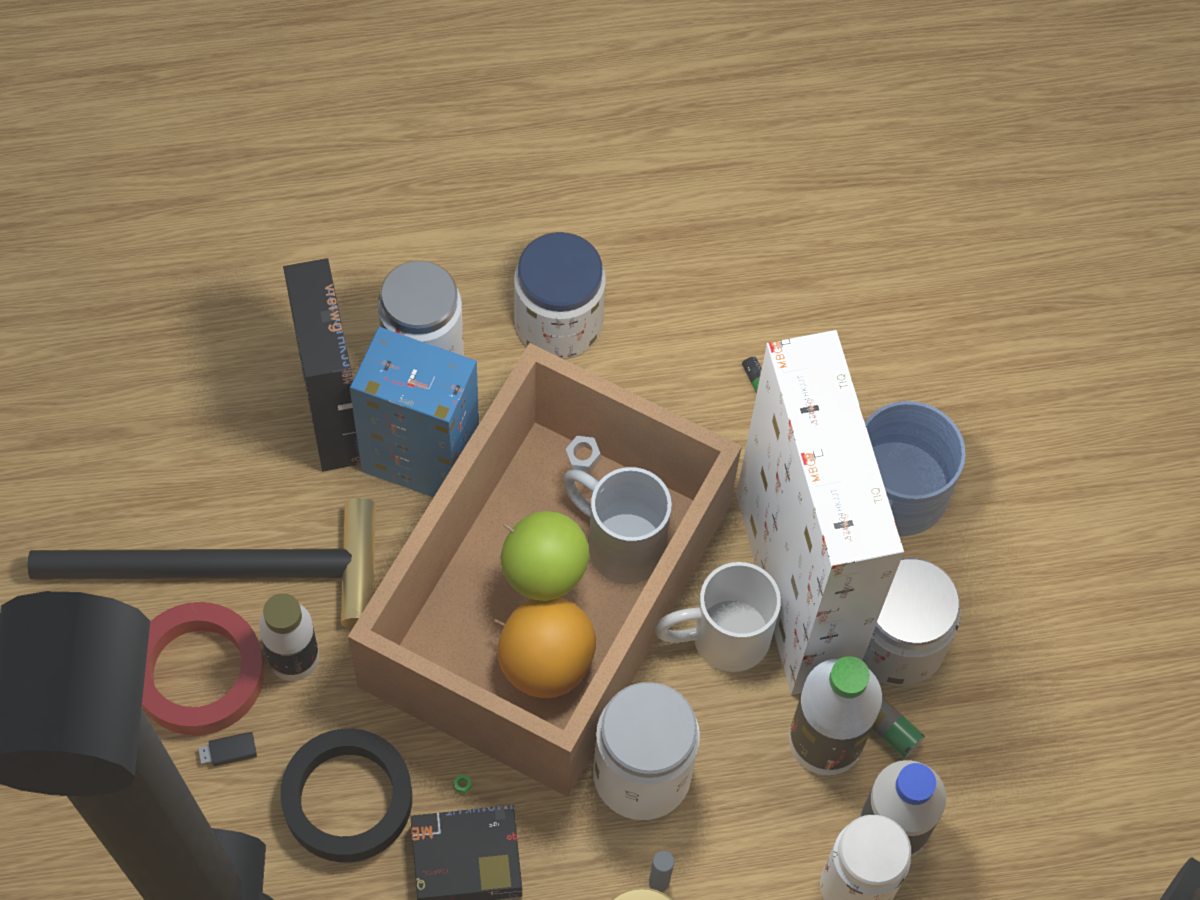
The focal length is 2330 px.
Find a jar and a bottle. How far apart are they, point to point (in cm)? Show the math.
Jar: at (645, 751), depth ≈ 180.3 cm
Bottle: at (288, 638), depth ≈ 187.3 cm
Offset in the image plane ≈ 29.8 cm
Depth offset = 187.3 - 180.3 = 7.0 cm
Total distance = √(offset in the image plane² + depth offset²) = √(29.8² + 7.0²) = 30.6 cm
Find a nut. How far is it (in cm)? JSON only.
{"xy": [581, 444], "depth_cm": 195.5}
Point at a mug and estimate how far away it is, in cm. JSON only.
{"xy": [624, 515], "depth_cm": 201.6}
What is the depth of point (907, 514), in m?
1.980
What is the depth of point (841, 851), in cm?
178.4
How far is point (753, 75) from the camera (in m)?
2.224
